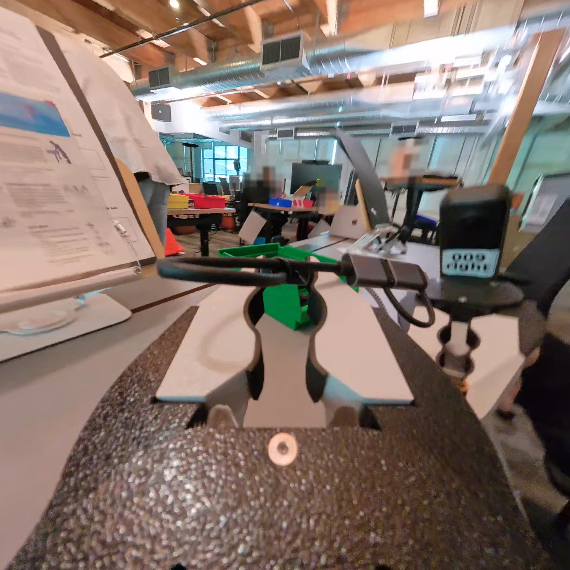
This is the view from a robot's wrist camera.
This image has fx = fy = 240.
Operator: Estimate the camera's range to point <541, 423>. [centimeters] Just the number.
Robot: 25.3
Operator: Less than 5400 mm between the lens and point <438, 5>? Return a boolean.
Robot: true
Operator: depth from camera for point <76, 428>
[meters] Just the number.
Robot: 0.251
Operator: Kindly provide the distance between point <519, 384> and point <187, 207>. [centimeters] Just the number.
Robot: 224.1
